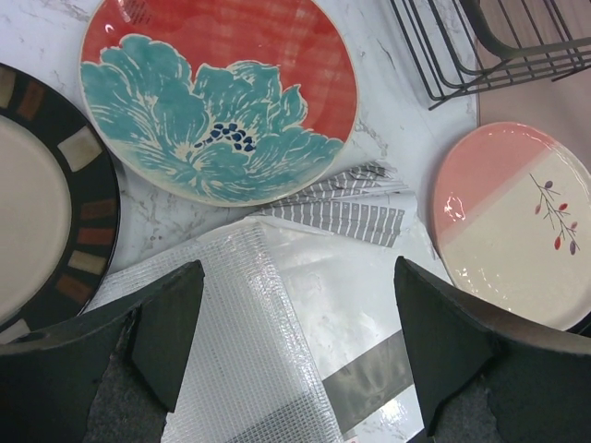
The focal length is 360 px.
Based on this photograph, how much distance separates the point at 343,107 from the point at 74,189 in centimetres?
21.8

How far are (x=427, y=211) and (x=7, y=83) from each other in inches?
13.52

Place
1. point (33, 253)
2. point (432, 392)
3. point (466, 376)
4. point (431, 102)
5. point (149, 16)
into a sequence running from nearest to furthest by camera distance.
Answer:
point (466, 376)
point (432, 392)
point (33, 253)
point (149, 16)
point (431, 102)

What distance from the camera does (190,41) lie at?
300 mm

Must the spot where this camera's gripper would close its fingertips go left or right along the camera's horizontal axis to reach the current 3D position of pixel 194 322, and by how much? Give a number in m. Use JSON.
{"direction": "left", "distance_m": 0.039}

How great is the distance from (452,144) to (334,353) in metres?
0.23

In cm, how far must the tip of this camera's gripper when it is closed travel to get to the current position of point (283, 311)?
13.3

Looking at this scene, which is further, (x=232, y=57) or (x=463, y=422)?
(x=232, y=57)

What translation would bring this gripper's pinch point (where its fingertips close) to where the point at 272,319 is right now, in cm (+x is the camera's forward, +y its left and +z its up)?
(12.0, 1.9, -5.4)

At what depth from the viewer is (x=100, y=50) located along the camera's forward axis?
26.6cm

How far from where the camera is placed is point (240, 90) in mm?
304

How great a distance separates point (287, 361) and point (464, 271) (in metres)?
0.18

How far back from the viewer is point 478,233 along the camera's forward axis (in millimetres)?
341

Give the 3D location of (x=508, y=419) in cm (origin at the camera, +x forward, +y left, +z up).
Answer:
(6.9, -4.0, -3.8)

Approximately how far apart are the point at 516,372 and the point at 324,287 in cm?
22.5

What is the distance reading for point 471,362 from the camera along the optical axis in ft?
0.27

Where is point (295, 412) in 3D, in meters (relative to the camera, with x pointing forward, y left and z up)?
(0.262, 0.004, -0.138)

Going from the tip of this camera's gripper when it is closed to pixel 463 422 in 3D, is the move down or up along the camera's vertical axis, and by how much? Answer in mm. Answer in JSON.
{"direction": "down", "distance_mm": 29}

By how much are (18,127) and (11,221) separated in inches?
2.63

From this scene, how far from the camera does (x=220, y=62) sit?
304mm

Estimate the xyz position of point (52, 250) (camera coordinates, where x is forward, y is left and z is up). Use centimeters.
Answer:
(24.3, 16.9, -1.9)

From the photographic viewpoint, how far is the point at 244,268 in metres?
0.27

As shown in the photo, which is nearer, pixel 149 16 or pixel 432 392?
pixel 432 392

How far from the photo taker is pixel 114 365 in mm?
79

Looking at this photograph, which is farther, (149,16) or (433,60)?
(433,60)

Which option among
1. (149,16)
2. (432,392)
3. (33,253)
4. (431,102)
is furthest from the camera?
(431,102)

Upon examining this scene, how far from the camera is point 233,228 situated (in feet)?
0.89
